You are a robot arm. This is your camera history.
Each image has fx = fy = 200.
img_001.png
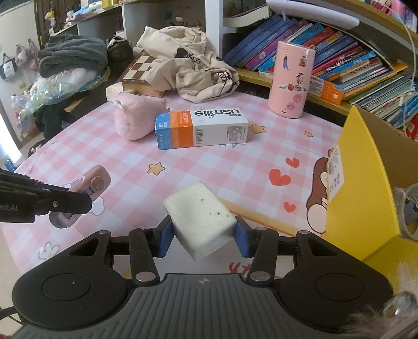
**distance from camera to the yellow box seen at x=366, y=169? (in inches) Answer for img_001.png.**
5.5

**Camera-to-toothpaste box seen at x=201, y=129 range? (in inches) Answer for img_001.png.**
11.5

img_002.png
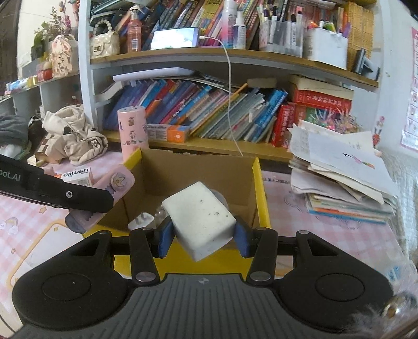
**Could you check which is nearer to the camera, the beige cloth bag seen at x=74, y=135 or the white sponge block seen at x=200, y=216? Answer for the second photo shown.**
white sponge block

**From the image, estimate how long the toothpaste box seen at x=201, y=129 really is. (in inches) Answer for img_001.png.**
5.6

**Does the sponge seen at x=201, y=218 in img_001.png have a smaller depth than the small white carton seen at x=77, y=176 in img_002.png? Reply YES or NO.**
YES

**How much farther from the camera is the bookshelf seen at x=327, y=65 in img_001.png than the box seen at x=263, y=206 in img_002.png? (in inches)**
5.2

